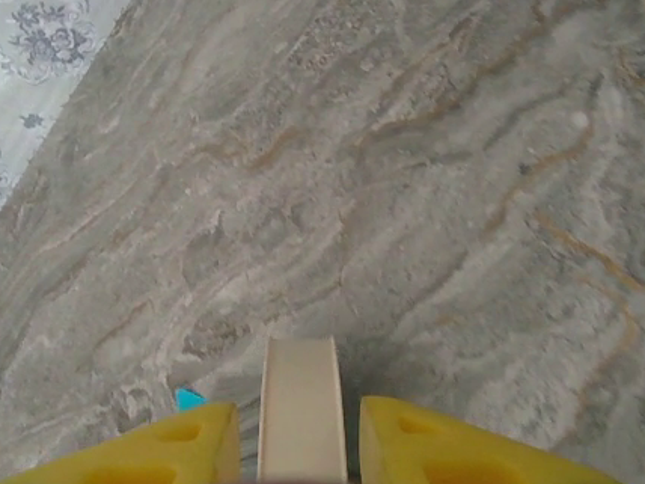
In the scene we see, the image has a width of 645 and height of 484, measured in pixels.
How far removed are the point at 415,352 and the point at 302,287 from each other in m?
0.054

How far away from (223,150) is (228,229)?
0.132 feet

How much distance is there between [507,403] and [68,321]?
0.245 meters

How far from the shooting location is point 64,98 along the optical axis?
0.379 metres

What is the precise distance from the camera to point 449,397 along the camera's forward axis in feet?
0.607

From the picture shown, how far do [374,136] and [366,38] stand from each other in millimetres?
44

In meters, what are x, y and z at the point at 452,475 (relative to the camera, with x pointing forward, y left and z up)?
(0.075, -0.016, -0.029)

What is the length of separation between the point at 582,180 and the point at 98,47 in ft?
1.031

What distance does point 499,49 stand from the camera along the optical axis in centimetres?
19.8

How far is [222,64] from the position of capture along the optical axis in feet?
0.945

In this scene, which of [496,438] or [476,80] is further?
[476,80]

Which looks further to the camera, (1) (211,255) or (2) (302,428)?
(1) (211,255)

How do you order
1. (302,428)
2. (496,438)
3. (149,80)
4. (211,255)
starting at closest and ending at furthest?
(496,438) < (302,428) < (211,255) < (149,80)

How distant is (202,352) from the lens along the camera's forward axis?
0.834 feet

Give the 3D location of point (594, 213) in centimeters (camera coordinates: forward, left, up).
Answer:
(17.0, -7.7, 0.8)

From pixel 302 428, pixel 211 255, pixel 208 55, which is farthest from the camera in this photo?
pixel 208 55

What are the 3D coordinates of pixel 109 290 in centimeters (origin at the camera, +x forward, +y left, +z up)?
(30.7, 11.2, -2.5)

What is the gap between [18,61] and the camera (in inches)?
13.71

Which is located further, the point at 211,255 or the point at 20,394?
the point at 20,394

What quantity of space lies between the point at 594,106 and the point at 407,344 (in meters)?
0.093

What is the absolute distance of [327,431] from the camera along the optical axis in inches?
5.99

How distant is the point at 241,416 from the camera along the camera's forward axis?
234mm

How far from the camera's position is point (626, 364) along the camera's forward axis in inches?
6.23
